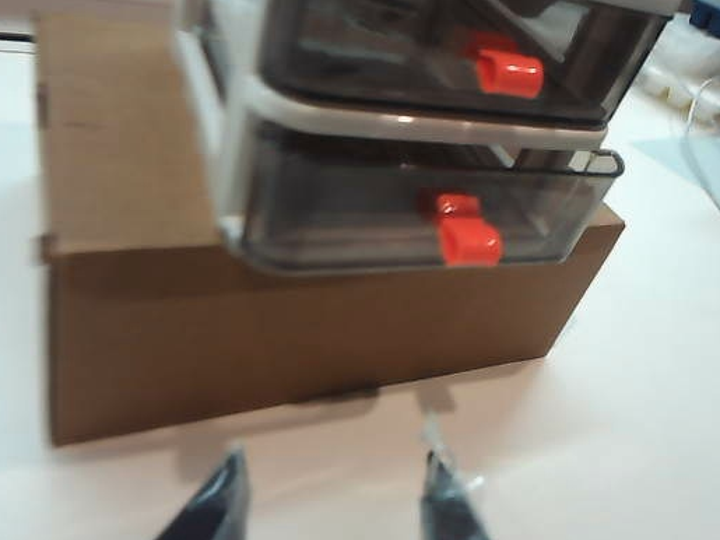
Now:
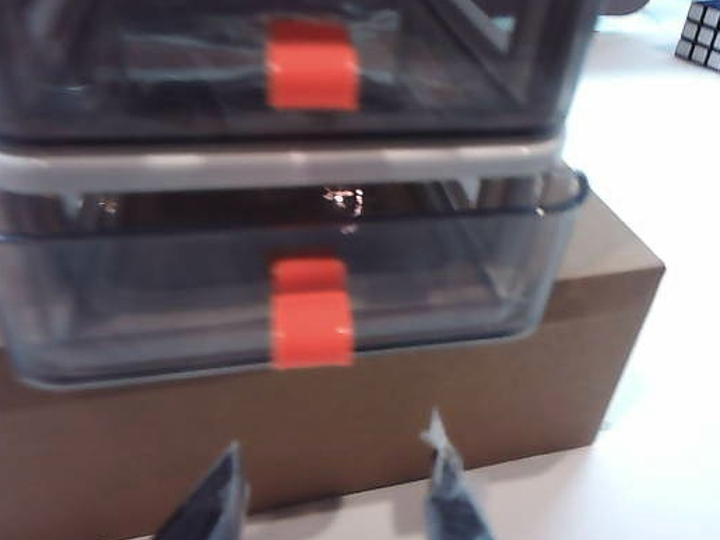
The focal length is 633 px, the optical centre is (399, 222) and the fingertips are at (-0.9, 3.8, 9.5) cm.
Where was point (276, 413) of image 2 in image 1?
[362, 317]
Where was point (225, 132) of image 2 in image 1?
[432, 102]
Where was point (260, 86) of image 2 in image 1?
[460, 73]
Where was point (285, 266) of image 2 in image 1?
[446, 199]
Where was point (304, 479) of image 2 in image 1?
[357, 372]
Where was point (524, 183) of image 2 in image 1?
[566, 156]
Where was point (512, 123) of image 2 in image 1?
[585, 116]
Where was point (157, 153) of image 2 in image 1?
[387, 112]
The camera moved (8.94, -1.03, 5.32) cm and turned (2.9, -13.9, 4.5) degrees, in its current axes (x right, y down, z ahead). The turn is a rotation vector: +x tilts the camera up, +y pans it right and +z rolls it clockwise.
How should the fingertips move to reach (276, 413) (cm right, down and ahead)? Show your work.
Match in image 1: (362, 317)
Lens distortion: small
With the camera's turn undone = (362, 317) rotated by (-2.9, 13.9, -4.5) degrees = (526, 349)
Parallax in x = 526 − 276 = 250 px
Pixels from centre = 526 − 399 = 127 px
Depth = (focal length × move right − pixels from centre × move ahead) / parallax = (633 × 8.94 − 127 × 5.32) / 250 = (5659.02 − 675.64) / 250 = 4983.38 / 250 = 19.9 cm
Right of the camera = (x − centre x) × depth / focal length = (276 − 399) × 19.9 / 633 = -3.9 cm
Down from the camera = (y − centre y) × depth / focal length = (413 − 222) × 19.9 / 633 = 6.0 cm
Offset = (right, down, depth) − fingertips = (-3.9, 6.0, 19.9) − (-0.9, 3.8, 9.5) = (-3.0, 2.2, 10.4) cm
Would closing now pinch that exact spot? no
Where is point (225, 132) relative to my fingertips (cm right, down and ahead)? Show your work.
Match in image 1: (432, 102)
Lens distortion: small
With the camera's turn undone = (432, 102) rotated by (-2.9, 13.9, -4.5) degrees = (581, 122)
Parallax in x = 581 − 225 = 356 px
Pixels from centre = 581 − 399 = 182 px
Depth = (focal length × move right − pixels from centre × move ahead) / parallax = (633 × 8.94 − 182 × 5.32) / 356 = (5659.02 − 968.24) / 356 = 4690.78 / 356 = 13.2 cm
Right of the camera = (x − centre x) × depth / focal length = (225 − 399) × 13.2 / 633 = -3.6 cm
Down from the camera = (y − centre y) × depth / focal length = (132 − 222) × 13.2 / 633 = -1.9 cm
Offset = (right, down, depth) − fingertips = (-3.6, -1.9, 13.2) − (-0.9, 3.8, 9.5) = (-2.7, -5.7, 3.7) cm
Would closing now pinch that exact spot? no
